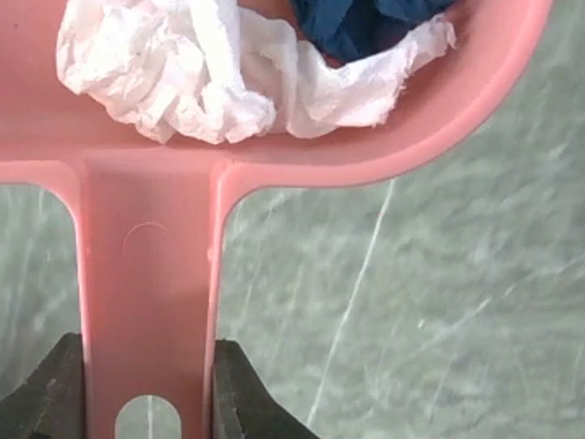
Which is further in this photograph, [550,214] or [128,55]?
[550,214]

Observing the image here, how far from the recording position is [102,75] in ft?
0.410

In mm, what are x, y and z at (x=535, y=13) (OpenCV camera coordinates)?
(40, -35, 130)

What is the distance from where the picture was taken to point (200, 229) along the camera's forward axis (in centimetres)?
12.9

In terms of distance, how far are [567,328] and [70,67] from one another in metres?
0.401

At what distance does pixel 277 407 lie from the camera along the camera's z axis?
3.94 inches

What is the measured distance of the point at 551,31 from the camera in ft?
1.593

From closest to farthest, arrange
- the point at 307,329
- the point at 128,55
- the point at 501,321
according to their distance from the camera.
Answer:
the point at 128,55
the point at 501,321
the point at 307,329

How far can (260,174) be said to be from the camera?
0.127m

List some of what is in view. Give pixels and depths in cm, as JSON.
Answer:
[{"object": "paper scraps", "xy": [195, 46], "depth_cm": 12.4}]

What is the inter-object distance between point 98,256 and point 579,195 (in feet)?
1.316

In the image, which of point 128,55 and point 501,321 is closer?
point 128,55

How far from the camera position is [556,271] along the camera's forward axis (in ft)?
1.523

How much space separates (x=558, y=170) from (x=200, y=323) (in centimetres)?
38.9

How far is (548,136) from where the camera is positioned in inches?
18.80

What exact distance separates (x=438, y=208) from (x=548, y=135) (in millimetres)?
80

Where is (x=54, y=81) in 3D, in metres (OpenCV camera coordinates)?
(-0.050, -0.029, 0.144)

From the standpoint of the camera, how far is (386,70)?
0.435 ft
